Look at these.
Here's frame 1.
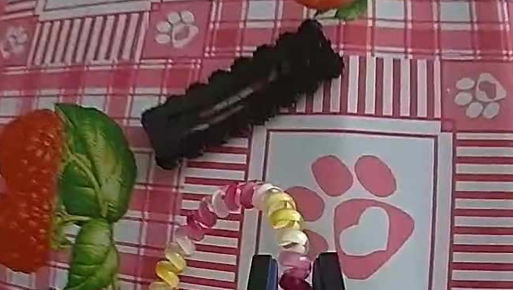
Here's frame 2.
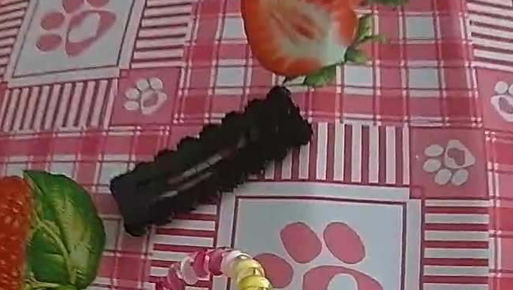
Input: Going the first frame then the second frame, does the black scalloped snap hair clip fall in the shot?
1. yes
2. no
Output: 1
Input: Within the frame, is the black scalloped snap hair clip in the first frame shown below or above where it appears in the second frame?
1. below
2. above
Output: 2
